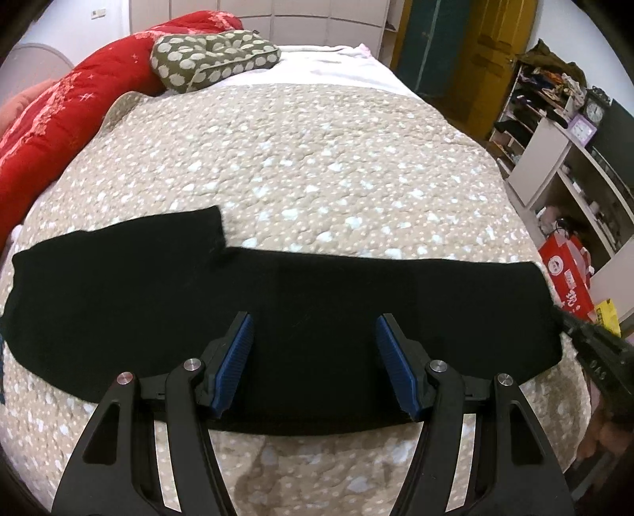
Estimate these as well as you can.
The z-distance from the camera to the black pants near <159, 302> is 14.3cm.
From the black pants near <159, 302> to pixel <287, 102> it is 39.6cm.
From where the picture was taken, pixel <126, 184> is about 23.4cm away.
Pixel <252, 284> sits 15.0cm from the camera.
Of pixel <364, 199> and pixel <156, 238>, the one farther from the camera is pixel <364, 199>.
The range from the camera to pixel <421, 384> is 6.7cm.
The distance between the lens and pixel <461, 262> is 18.3cm.
